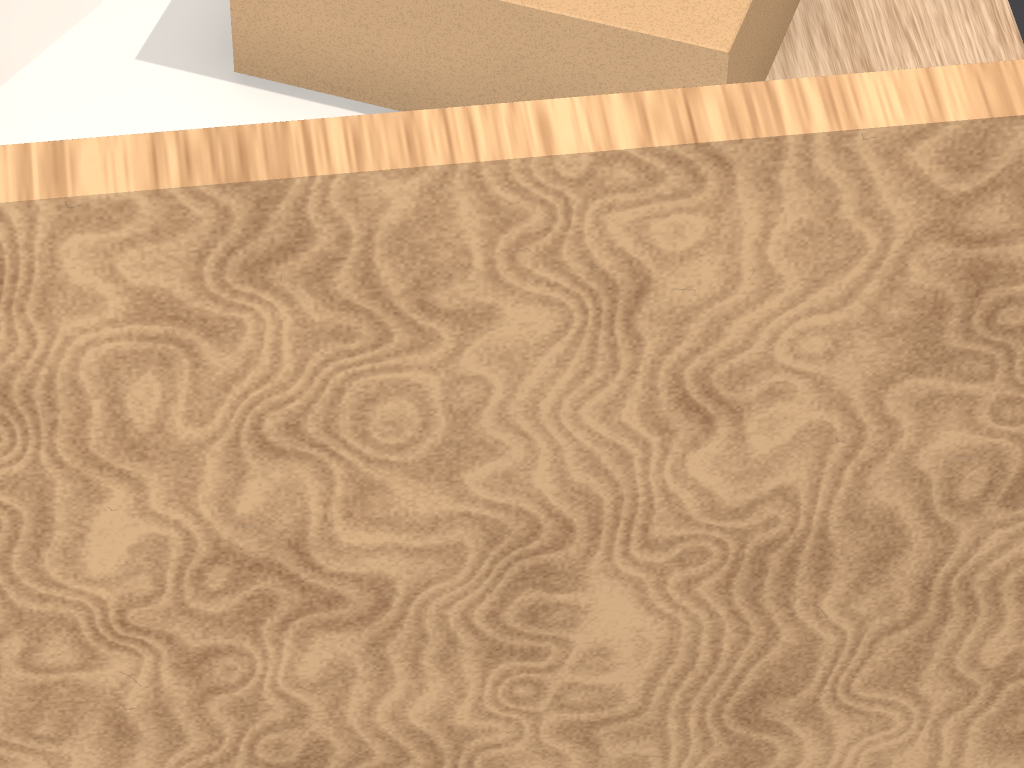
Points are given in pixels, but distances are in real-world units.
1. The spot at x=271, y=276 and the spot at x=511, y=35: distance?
The distance is about 0.65 m.
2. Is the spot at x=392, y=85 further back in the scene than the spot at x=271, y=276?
Yes
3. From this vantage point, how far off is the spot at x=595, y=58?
Approximately 1.49 m.
